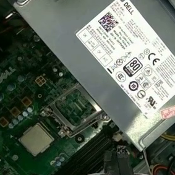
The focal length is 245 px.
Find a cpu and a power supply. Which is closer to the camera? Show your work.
Cpu: at (37, 140), depth: about 29.8 cm
Power supply: at (119, 55), depth: about 16.6 cm
Comparison: 16.6 < 29.8
Closer to the camera: power supply
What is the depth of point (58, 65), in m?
0.302
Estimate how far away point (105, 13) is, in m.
0.162
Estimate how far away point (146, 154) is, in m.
0.318
